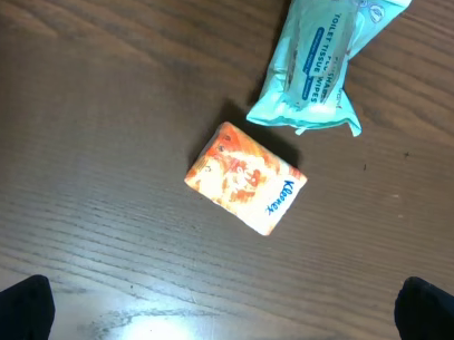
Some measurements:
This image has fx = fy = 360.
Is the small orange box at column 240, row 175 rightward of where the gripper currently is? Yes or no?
yes

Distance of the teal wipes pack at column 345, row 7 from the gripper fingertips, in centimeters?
Approximately 22.1 cm.

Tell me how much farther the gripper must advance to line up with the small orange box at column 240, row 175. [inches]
6.2 in from the fingertips.

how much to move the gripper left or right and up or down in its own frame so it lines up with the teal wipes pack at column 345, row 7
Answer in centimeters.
To line the gripper up with the teal wipes pack at column 345, row 7 in its own frame, it should move 8.2 cm to the right and 6.4 cm up.

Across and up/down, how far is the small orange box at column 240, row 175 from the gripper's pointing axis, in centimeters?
It's 1.3 cm to the right and 4.4 cm down.

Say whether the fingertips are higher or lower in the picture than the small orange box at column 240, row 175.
The fingertips are lower in the picture.

